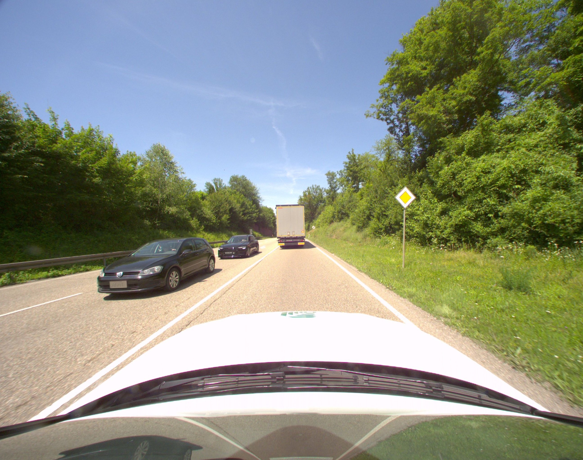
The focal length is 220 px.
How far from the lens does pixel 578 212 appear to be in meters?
6.03

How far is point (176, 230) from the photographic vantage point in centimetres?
2640

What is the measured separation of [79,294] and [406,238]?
608 inches

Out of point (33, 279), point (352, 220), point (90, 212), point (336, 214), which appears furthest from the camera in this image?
point (336, 214)

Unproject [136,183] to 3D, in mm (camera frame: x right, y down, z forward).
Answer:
(-13788, -3885, 18860)

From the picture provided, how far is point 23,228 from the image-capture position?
1187 centimetres

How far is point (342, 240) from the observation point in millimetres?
23583

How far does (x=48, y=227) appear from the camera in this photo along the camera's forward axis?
12755 millimetres

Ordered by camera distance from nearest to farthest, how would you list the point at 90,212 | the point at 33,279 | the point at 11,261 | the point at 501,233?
the point at 501,233 < the point at 33,279 < the point at 11,261 < the point at 90,212

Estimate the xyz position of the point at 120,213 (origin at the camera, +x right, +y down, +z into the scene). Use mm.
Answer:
(-14441, -1220, 17971)

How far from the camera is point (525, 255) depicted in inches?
285

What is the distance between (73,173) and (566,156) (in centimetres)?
2314

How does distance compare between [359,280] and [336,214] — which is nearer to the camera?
[359,280]

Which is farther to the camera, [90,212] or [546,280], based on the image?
[90,212]

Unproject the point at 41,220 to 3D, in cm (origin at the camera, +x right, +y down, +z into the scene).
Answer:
(-1497, -47, 1286)

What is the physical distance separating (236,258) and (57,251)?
9609 mm

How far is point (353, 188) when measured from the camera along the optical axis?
133 feet

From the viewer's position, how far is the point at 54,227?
1306 cm

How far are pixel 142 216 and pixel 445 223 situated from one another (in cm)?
2568

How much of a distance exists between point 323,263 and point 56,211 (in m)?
17.2

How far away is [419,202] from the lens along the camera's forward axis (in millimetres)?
13075

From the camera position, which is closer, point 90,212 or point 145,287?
point 145,287

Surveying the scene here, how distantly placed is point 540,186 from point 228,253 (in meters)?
14.0
